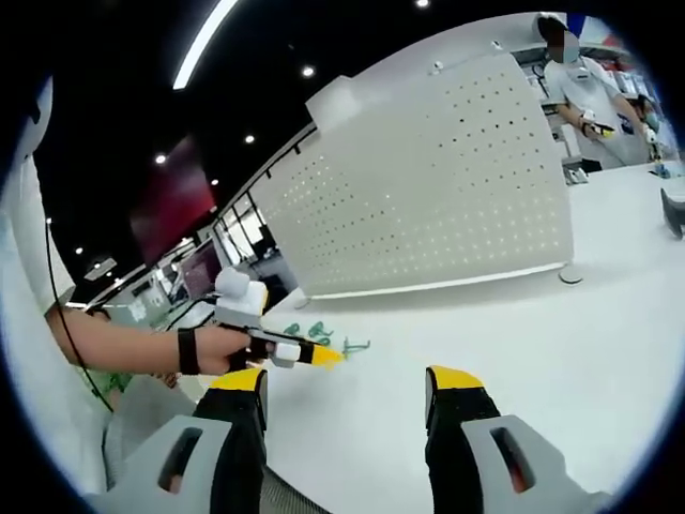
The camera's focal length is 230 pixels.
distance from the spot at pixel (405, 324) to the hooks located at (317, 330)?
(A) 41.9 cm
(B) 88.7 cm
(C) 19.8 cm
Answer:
(C) 19.8 cm
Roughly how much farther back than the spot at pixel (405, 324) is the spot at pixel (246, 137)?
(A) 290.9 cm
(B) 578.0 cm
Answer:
(A) 290.9 cm
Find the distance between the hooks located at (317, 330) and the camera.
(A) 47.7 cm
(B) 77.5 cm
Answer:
(A) 47.7 cm
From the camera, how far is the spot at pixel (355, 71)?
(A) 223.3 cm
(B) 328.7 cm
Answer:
(A) 223.3 cm
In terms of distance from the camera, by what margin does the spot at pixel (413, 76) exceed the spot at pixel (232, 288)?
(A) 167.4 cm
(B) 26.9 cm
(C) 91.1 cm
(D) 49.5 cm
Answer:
(A) 167.4 cm
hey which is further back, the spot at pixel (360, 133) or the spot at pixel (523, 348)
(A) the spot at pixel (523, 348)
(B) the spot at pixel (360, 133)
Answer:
(B) the spot at pixel (360, 133)
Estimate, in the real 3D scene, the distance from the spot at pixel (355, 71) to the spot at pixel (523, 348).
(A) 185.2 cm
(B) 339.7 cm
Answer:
(B) 339.7 cm
